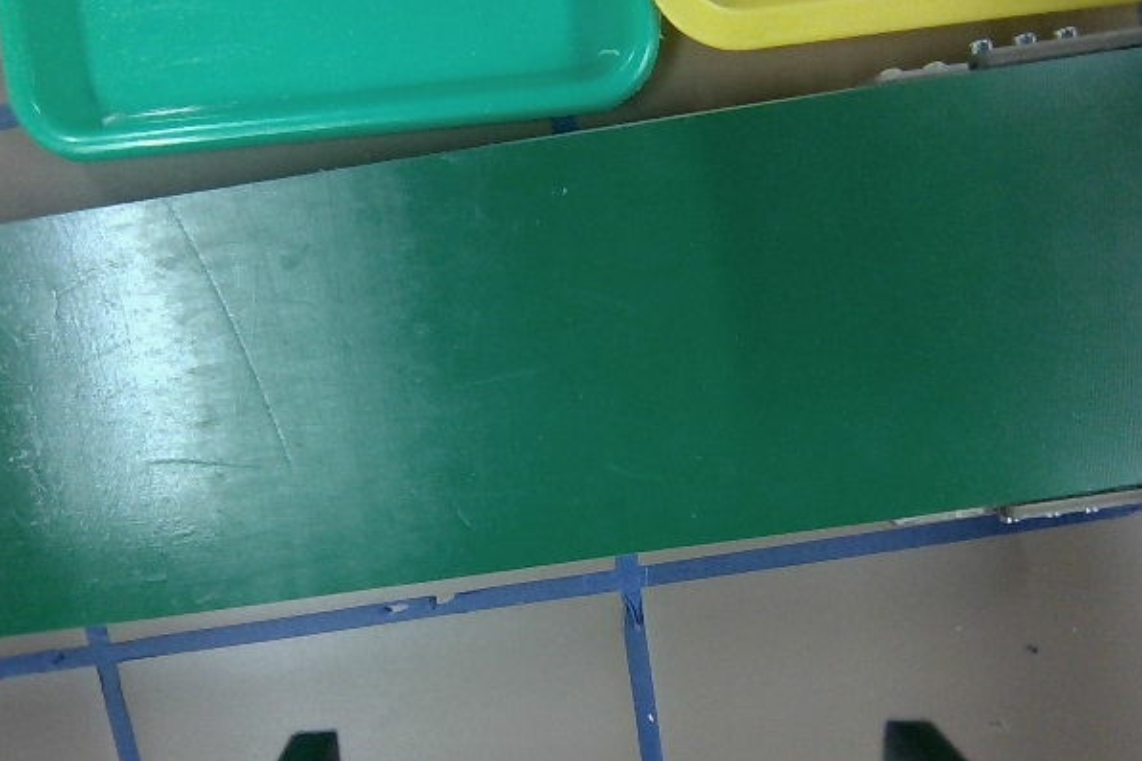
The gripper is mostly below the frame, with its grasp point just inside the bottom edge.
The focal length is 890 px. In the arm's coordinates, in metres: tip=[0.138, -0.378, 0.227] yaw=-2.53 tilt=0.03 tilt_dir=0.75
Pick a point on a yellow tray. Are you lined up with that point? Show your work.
Yellow tray: at (725, 4)
Going straight down, the gripper lands at: (586, 532)
Gap right in the image ≈ 0.056 m
Gap up in the image ≈ 0.193 m
Image right, in the arm's axes = (cos(yaw), sin(yaw)) = (cos(-2.53), sin(-2.53)) = (-0.819, -0.574)
Image up, in the arm's axes = (-sin(yaw), cos(yaw)) = (0.574, -0.819)
Move = gap right * image right + gap up * image up = 0.056 * (-0.819, -0.574) + 0.193 * (0.574, -0.819) = (0.065, -0.190) m
Goal = tip + move = (0.138, -0.378) + (0.065, -0.190) = (0.203, -0.568) m
Distance to move = sqrt(0.065^2 + (-0.190)^2) = 0.201 m
Lined up (within 0.02 m)? 0.201 >= 0.02, so no
